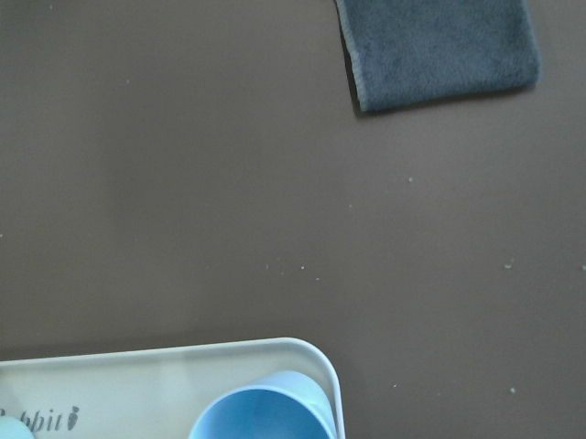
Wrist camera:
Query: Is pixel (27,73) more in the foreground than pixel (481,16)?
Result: Nope
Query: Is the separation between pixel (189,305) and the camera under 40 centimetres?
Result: Yep
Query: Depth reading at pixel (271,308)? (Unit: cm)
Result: Pixel (271,308) is at a depth of 29.6 centimetres.
